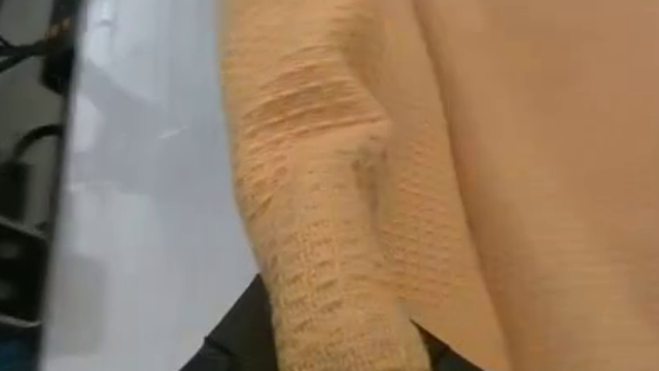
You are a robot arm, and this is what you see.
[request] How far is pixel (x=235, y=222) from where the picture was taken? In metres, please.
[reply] 0.203
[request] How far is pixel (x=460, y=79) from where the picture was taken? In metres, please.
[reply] 0.178
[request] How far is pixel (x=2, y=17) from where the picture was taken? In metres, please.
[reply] 1.895
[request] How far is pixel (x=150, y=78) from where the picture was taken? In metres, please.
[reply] 0.261
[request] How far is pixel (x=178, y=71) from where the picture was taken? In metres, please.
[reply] 0.253
